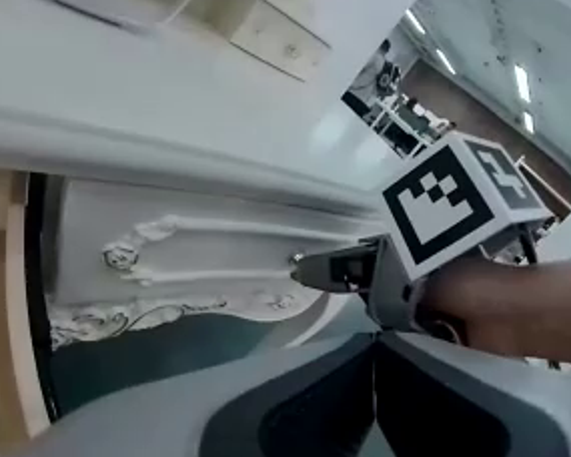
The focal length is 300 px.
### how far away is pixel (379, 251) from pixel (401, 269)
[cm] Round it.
approx. 2 cm

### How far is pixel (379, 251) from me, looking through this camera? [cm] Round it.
approx. 17 cm

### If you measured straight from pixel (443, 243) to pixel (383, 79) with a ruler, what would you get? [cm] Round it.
approx. 393 cm

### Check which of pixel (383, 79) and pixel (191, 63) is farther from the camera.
pixel (383, 79)

